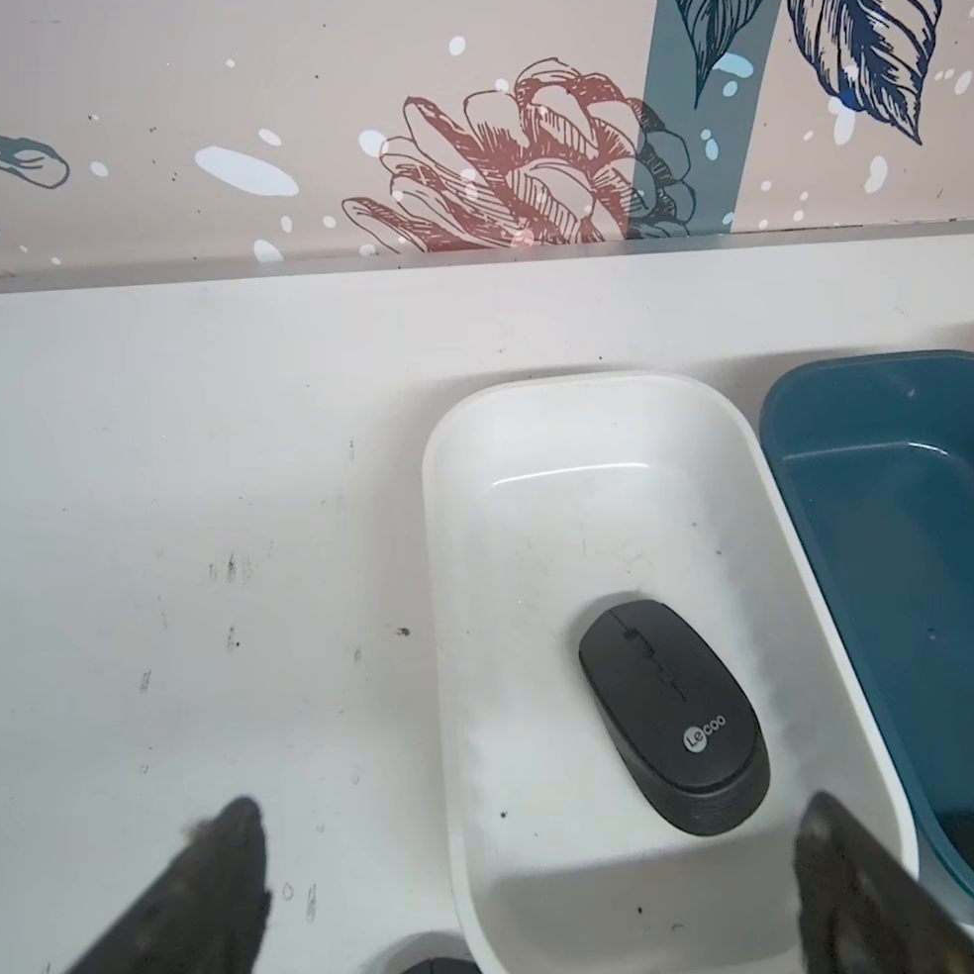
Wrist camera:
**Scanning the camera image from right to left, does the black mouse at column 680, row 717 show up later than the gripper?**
no

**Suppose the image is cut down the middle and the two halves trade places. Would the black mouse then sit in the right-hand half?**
no

